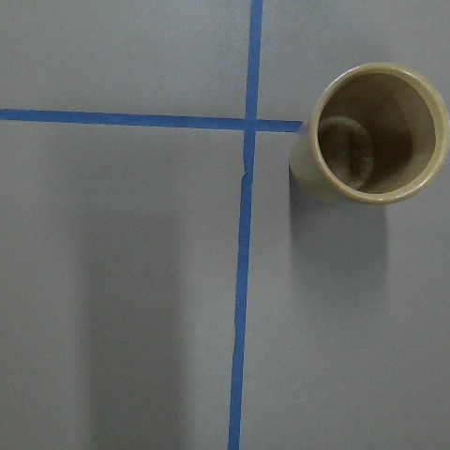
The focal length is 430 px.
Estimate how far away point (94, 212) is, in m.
0.390
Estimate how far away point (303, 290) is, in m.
0.390
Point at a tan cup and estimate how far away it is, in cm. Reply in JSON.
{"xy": [374, 130], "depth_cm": 36.5}
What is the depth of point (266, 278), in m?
0.390
